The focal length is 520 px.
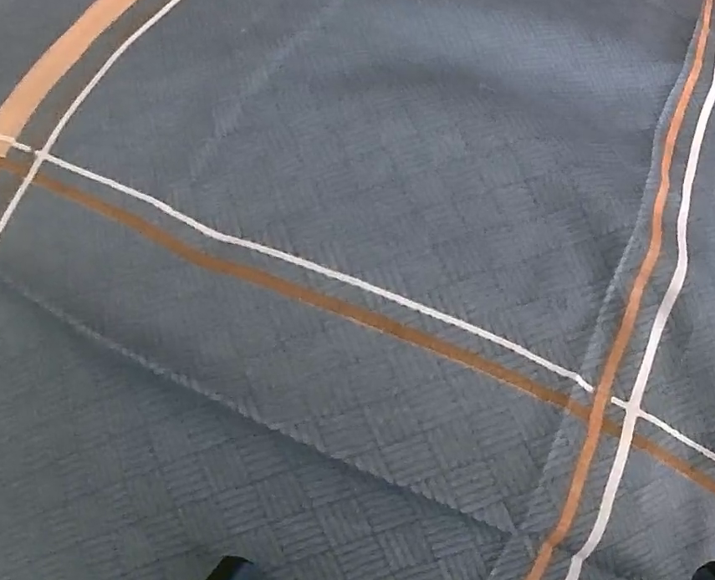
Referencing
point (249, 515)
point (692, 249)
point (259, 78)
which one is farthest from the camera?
point (259, 78)

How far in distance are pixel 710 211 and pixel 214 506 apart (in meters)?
0.170

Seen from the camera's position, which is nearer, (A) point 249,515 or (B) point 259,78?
(A) point 249,515

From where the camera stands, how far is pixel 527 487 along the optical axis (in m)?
0.113

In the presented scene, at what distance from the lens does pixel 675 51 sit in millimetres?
162

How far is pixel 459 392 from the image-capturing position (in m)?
0.121

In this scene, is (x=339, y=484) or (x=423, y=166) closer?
(x=339, y=484)

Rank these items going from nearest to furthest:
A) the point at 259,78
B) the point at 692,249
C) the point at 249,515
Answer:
the point at 249,515, the point at 692,249, the point at 259,78

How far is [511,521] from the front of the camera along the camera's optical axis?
110 millimetres

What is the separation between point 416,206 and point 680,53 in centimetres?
13.3

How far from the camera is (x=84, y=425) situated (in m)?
0.121

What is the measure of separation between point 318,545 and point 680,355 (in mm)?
110

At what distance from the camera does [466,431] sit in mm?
118

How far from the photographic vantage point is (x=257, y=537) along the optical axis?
11.2cm

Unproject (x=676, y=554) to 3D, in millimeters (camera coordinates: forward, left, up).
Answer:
(104, -84, -68)

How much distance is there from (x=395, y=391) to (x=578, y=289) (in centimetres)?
5.6

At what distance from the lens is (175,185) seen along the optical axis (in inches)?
5.63

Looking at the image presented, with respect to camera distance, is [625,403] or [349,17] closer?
[625,403]

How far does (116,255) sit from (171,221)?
0.060ft

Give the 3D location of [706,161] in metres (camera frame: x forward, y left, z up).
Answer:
(0.145, -0.114, 0.051)

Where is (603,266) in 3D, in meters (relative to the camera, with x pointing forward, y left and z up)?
(0.132, -0.067, 0.009)

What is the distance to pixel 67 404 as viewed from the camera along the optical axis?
12.4 centimetres

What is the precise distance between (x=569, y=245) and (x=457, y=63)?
7.2 cm
